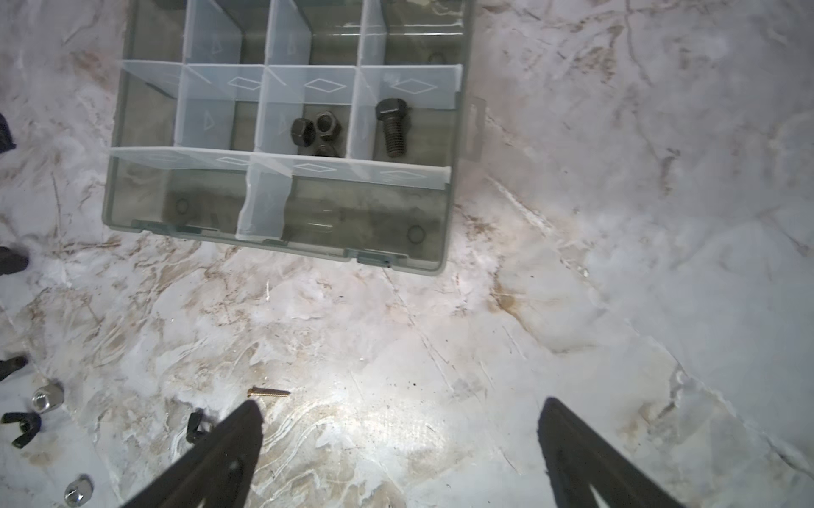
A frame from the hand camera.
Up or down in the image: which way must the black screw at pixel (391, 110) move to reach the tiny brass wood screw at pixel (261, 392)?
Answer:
down
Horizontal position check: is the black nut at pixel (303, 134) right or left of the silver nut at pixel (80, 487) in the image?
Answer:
right
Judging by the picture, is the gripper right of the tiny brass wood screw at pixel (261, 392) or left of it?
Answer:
right
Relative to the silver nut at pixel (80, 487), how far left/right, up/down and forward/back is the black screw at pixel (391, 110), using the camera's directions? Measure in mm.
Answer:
327 mm right, 338 mm up, 68 mm back
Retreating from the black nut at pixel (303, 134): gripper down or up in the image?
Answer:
down
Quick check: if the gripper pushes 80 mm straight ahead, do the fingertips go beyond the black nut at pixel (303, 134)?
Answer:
no
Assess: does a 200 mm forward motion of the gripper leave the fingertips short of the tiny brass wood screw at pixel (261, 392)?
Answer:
no
